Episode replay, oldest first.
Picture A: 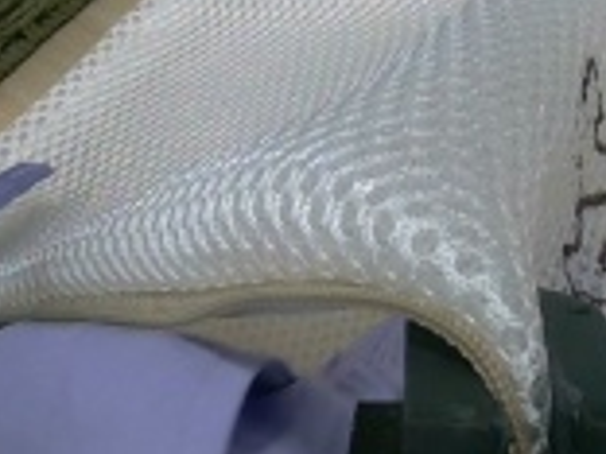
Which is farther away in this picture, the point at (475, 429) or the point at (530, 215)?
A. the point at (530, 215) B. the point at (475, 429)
A
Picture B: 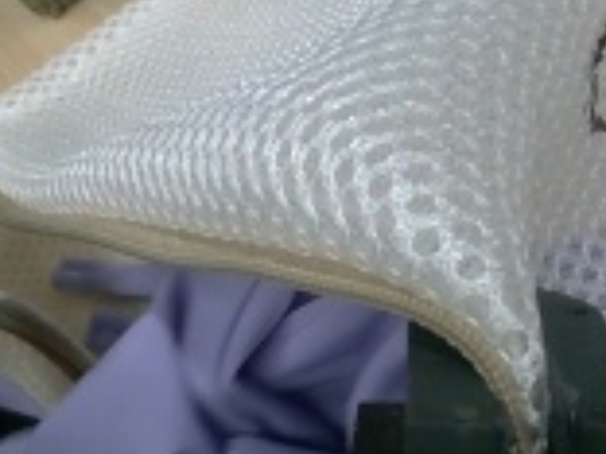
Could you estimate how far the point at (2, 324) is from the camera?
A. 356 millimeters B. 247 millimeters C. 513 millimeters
B
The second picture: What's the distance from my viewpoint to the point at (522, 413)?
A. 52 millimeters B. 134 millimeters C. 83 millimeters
C
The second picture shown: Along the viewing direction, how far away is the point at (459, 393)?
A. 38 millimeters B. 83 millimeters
B
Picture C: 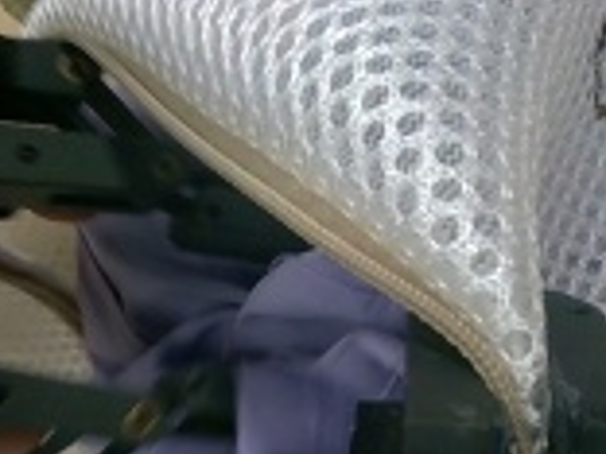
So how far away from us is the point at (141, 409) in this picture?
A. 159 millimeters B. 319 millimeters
A
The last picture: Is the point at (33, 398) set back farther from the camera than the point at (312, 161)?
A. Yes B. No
A
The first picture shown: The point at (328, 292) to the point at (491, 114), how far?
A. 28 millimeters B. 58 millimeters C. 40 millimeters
C
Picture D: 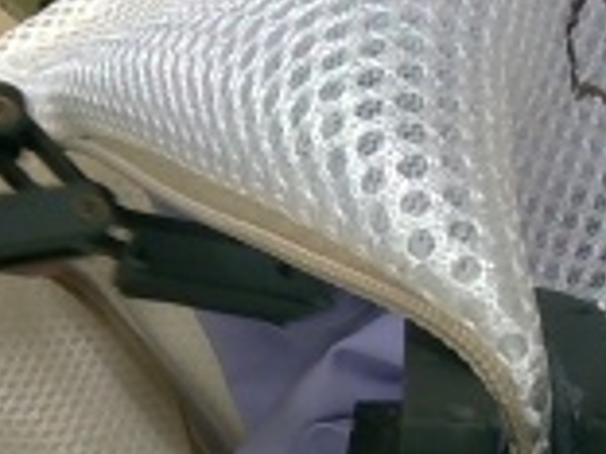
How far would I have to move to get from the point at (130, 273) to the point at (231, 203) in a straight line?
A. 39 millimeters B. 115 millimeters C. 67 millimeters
C
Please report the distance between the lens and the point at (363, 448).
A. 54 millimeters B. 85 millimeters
B
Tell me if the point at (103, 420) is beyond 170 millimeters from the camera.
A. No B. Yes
B
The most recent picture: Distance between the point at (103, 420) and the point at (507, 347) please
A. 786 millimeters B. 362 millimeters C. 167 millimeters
C
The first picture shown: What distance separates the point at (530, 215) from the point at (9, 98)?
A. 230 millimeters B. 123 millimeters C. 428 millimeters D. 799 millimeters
A
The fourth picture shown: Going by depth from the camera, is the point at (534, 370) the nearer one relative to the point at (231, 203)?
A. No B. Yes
B
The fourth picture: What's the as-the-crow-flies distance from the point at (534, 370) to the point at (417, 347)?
14 millimeters.
